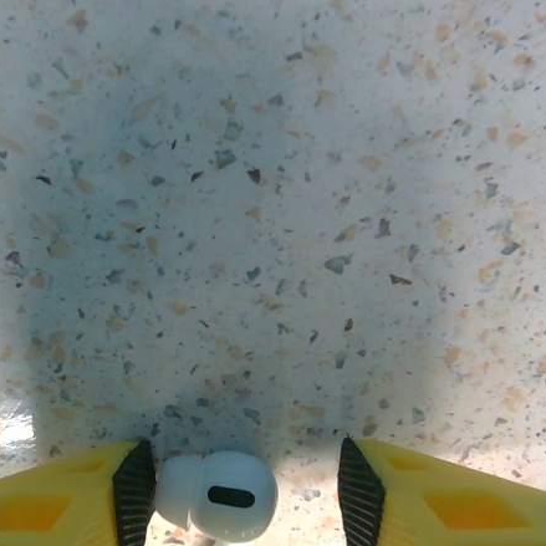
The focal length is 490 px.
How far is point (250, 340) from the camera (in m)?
0.088
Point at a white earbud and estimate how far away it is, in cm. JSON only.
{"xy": [225, 493], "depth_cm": 8.2}
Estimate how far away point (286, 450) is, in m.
0.095
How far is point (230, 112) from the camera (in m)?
0.076
